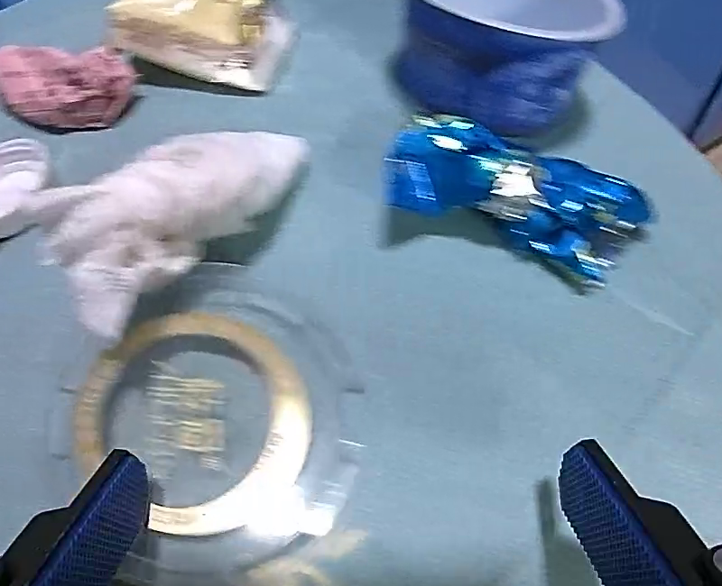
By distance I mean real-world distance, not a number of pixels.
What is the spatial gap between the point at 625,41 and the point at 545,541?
2.451ft

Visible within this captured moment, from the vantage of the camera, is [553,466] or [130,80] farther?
[130,80]

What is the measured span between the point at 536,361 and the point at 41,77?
0.694 ft

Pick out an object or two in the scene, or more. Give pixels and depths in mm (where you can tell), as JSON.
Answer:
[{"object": "blue foil wrapper", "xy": [517, 199], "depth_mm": 153}, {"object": "clear glass dish", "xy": [201, 416]}, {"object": "tissue", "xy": [174, 208], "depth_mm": 132}, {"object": "blue paper bowl", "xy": [499, 37], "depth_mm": 159}]

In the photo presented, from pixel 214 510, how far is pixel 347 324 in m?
0.06

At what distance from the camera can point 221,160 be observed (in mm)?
140

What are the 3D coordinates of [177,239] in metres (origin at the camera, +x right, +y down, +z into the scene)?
(-0.047, -0.014, 0.137)

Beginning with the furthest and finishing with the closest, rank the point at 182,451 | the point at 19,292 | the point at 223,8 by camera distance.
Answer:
1. the point at 223,8
2. the point at 19,292
3. the point at 182,451

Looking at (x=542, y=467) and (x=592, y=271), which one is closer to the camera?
(x=542, y=467)

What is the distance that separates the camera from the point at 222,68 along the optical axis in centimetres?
20.3

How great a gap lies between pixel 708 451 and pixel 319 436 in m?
0.11

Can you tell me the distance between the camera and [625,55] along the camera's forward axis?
2.241 ft

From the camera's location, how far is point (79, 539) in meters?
0.08

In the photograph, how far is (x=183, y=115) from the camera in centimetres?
20.1

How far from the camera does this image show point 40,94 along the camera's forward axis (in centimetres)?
18.5

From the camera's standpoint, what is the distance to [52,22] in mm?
251

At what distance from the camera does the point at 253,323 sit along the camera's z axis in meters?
0.15

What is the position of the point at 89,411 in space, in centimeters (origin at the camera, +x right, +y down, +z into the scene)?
(-7.3, 3.2, 13.6)
